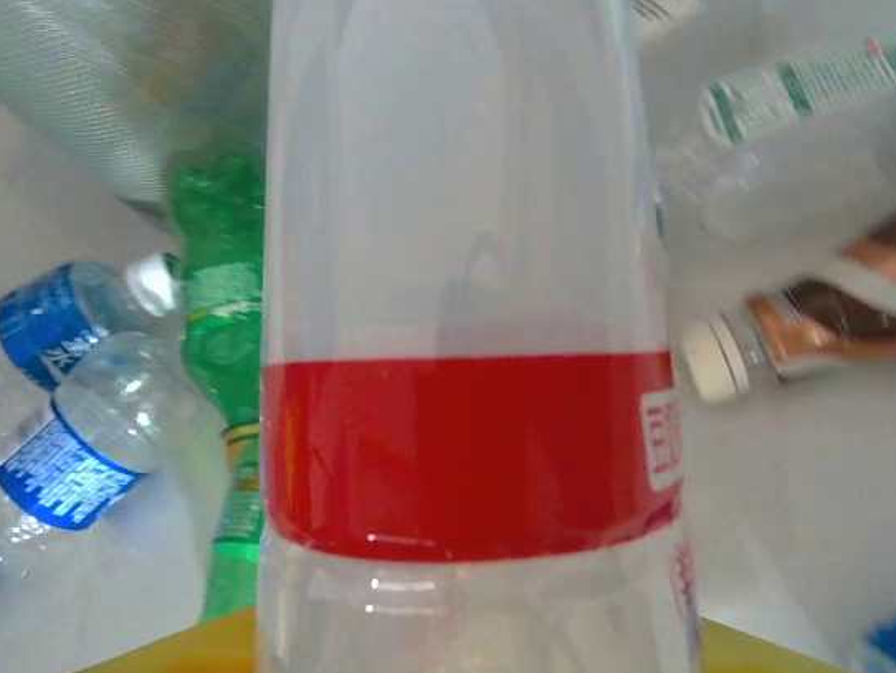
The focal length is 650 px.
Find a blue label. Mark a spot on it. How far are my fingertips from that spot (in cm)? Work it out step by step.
Where the fingertips would meet: pixel (477, 625), depth ~ 9.4 cm
Blue label: pixel (47, 468), depth ~ 28.5 cm
Forward = object depth - fingertip depth = 28.5 - 9.4 = 19.1 cm
Right of the fingertips ~ -18.8 cm
Down from the fingertips ~ 0.0 cm
Total distance = sqrt(forward**2 + right**2 + down**2) = sqrt(19.1**2 + (-18.8)**2 + 0.0**2) = 26.8 cm
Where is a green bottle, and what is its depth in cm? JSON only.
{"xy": [215, 190], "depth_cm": 31.9}
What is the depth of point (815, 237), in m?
0.285
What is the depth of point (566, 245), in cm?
6.2
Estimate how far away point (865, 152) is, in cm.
24.7
